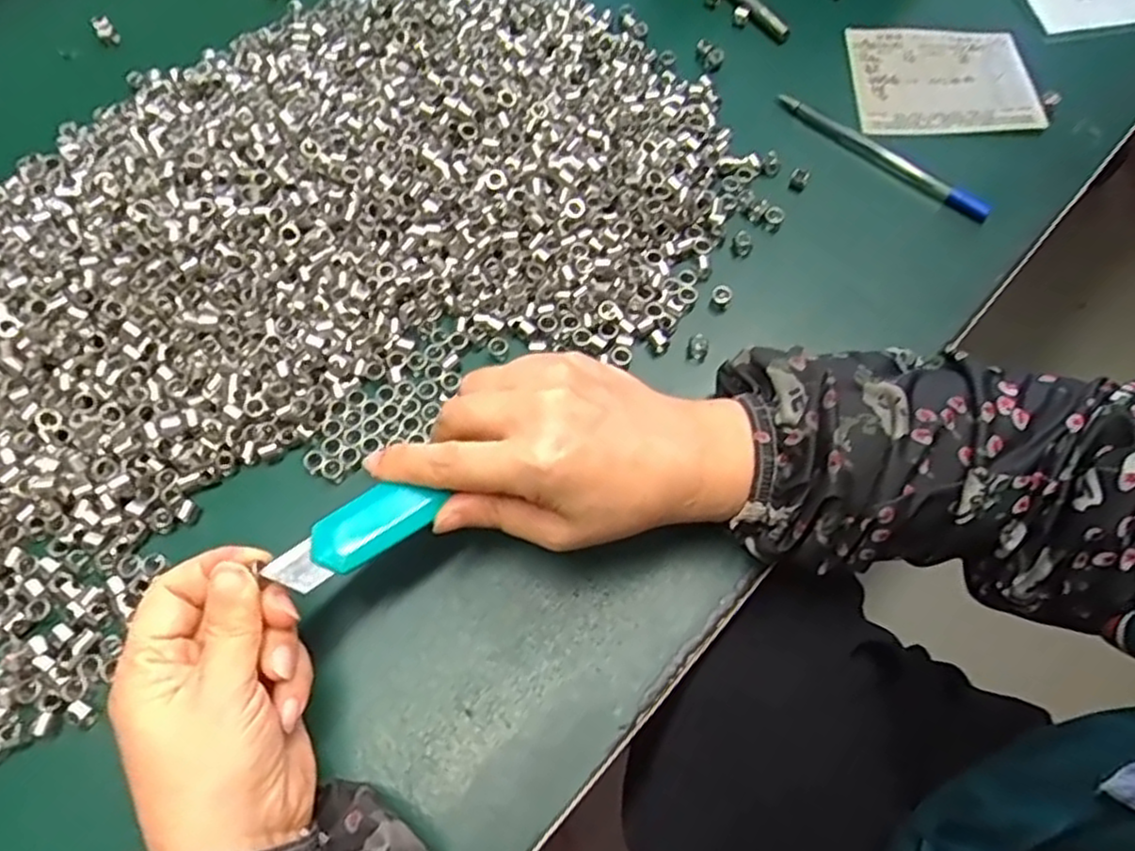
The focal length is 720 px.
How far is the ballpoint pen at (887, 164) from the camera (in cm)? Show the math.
Edges: (777, 99), (988, 216)
Physical size across the view: about 14.2 cm
Apparent size = sqrt((988 - 777)^2 + (216 - 99)^2) = 241 px
Distance from the camera = focal length * physical size / apparent size = 720 * 14.2 / 241 = 42.4 cm
